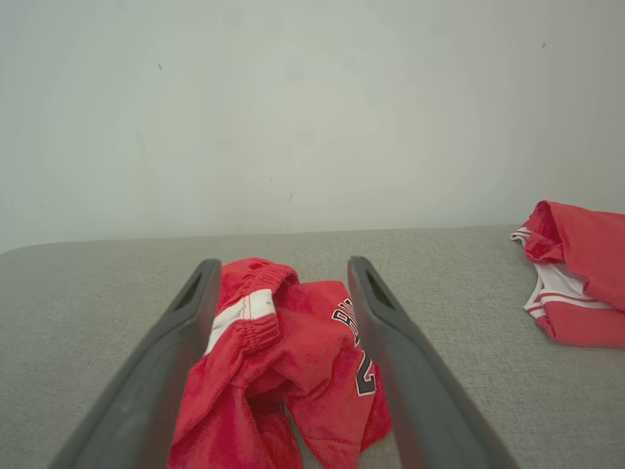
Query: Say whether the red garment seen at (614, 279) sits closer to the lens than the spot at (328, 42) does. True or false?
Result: True.
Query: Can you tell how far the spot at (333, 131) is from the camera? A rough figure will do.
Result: Approximately 0.54m.
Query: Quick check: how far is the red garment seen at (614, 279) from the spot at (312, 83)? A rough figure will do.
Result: Approximately 0.44m.
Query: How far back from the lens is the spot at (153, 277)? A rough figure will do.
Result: Approximately 0.38m.
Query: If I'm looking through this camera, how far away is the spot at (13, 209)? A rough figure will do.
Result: Approximately 0.70m.
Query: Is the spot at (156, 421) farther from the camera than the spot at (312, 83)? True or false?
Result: False.
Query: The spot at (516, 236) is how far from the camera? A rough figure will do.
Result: Approximately 0.39m.
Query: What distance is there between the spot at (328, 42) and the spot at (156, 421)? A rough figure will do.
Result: Approximately 0.54m.
